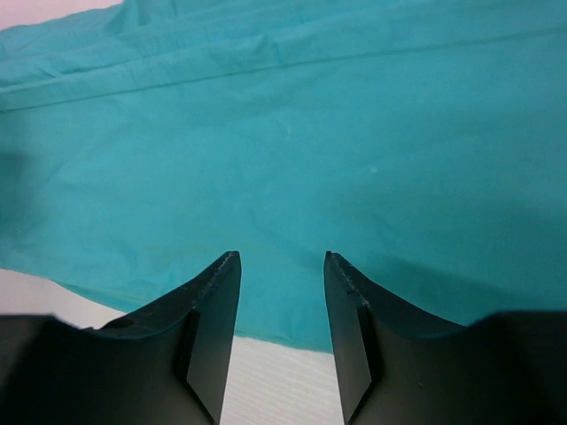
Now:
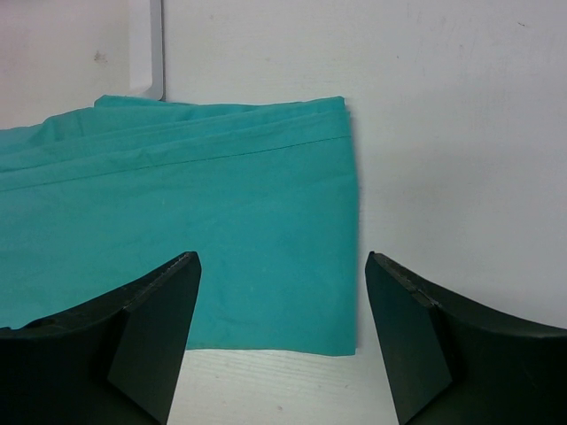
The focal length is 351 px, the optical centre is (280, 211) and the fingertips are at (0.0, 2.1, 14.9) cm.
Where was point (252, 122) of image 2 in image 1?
out of view
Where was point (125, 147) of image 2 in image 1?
[237, 32]
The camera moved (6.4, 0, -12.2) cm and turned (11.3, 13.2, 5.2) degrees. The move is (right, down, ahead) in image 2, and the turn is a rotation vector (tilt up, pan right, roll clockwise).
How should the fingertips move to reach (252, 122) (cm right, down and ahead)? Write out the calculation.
Same point in image 1: out of view, so can't triangulate
Estimated depth ≈ 32.9 cm
Right of the camera = (x - centre x) · depth / focal length = (252 - 280) · 32.9 / 351 = -2.6 cm
Down from the camera = (y - centre y) · depth / focal length = (122 - 211) · 32.9 / 351 = -8.3 cm
Offset = (right, down, depth) - fingertips = (-2.6, -8.3, 32.9) - (0.0, 2.1, 14.9) = (-2.6, -10.4, 18.0) cm
If I closed now, would that point be between the fingertips? no
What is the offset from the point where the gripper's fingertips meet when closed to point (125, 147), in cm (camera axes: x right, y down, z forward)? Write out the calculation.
Same point in image 1: (237, 32)
Lens distortion: small
Without the rotation = (237, 32) rotated by (-11.3, -13.2, -5.2) degrees = (144, 113)
Parallax in y = 113 - 147 = -34 px
Pixels from centre = 113 - 211 = -98 px
Depth = (focal length · move down - pixels from centre · move ahead) / parallax = (351 · 0 - (-98) · (-12.2)) / (-34) = (0 - 1195.6) / (-34) = -1195.6 / (-34) = 35.2 cm
Right of the camera = (x - centre x) · depth / focal length = (125 - 280) · 35.2 / 351 = -15.5 cm
Down from the camera = (y - centre y) · depth / focal length = (147 - 211) · 35.2 / 351 = -6.4 cm
Offset = (right, down, depth) - fingertips = (-15.5, -6.4, 35.2) - (0.0, 2.1, 14.9) = (-15.5, -8.5, 20.3) cm
If I closed now, would that point be between the fingertips? no
